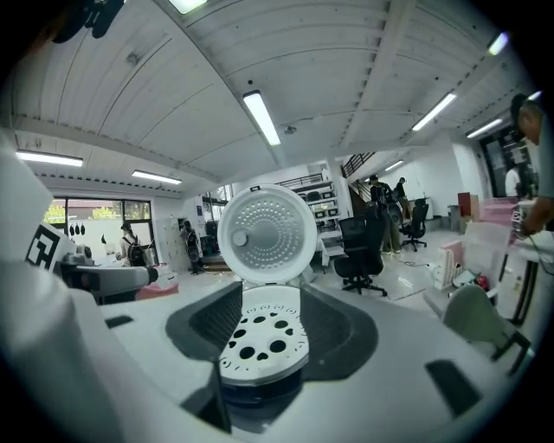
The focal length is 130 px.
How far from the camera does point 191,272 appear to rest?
11.951 feet

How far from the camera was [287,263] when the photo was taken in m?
0.33

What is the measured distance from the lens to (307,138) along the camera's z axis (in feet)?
8.85

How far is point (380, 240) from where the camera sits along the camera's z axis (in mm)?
1199

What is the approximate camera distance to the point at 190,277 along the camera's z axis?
10.561 ft

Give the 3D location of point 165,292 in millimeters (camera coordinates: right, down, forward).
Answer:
(-1220, 846, 1202)

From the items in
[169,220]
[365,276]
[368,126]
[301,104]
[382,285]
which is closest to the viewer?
[365,276]

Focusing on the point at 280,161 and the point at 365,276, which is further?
the point at 280,161

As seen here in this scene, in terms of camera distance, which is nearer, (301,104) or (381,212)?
(381,212)

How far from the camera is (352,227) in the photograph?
2.13m

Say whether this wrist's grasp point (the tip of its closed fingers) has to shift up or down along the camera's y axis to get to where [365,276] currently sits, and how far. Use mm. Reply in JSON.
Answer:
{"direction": "down", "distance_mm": 567}

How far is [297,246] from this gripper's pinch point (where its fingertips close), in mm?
232

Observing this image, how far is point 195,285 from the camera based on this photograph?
2.67 metres

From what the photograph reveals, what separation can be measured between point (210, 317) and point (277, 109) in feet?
8.10

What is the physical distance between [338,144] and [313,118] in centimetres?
174.0

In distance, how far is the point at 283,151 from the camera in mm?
3170

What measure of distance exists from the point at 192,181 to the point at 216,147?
1853 mm

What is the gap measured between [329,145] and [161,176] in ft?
13.74

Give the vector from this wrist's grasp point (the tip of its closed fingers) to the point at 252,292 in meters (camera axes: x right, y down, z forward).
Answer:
(-0.033, 0.122, 0.191)

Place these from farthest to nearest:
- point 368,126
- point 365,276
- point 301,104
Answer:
point 368,126 > point 301,104 > point 365,276

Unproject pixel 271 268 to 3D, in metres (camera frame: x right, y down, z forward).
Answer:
(0.008, 0.127, 0.335)

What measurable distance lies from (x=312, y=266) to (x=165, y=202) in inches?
193.64

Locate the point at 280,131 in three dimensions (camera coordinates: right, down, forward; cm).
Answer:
(25.0, -179.3, 232.2)

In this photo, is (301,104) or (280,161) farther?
(280,161)

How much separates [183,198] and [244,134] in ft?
12.21

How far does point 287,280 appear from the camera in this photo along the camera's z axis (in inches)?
12.10

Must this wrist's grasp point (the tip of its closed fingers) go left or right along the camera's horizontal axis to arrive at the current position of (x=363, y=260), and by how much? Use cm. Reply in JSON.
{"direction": "right", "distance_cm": 104.3}
